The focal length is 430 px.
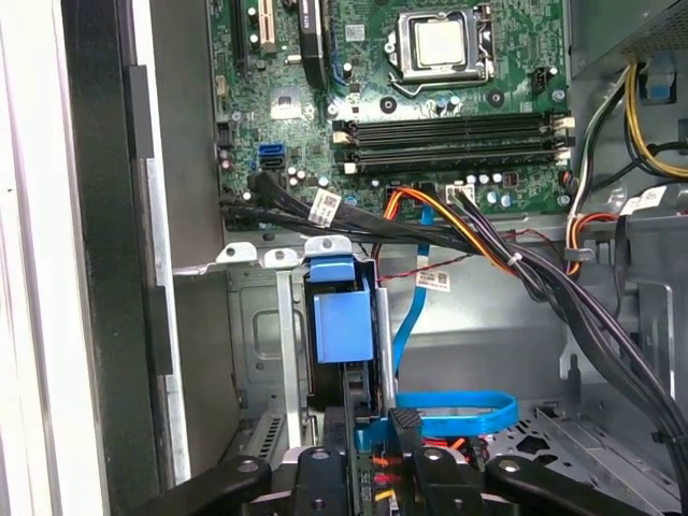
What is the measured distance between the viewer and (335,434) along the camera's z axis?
13.5 centimetres

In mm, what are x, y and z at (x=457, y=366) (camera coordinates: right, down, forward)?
(87, 77, 322)

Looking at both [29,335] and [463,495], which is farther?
[29,335]

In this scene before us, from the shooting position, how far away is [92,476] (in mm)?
327

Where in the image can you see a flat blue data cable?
(458, 424)

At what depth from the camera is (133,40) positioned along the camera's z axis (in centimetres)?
14.6

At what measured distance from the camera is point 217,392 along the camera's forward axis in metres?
0.260

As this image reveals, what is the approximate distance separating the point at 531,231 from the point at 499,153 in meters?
0.063

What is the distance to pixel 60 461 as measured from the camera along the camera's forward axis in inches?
12.88

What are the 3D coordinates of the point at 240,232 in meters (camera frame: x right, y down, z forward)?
(-0.072, -0.022, 0.303)

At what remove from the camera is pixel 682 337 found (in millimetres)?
209

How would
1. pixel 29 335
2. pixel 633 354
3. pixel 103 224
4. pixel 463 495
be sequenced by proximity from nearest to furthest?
pixel 463 495, pixel 103 224, pixel 633 354, pixel 29 335

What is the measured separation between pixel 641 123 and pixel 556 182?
0.262 ft

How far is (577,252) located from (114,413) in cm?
27.1

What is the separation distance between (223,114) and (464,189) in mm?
173

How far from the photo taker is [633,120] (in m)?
0.270

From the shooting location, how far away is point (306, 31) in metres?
0.226

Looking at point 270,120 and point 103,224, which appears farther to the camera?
point 270,120
